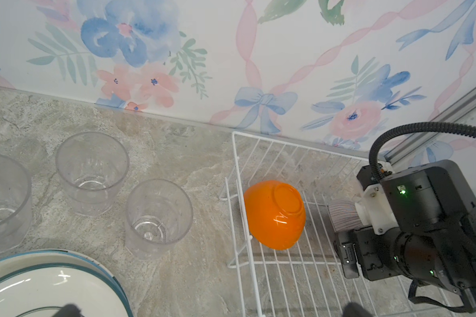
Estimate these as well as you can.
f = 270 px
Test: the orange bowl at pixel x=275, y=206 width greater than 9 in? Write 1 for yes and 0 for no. 0
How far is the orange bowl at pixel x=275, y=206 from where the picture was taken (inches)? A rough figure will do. About 17 in
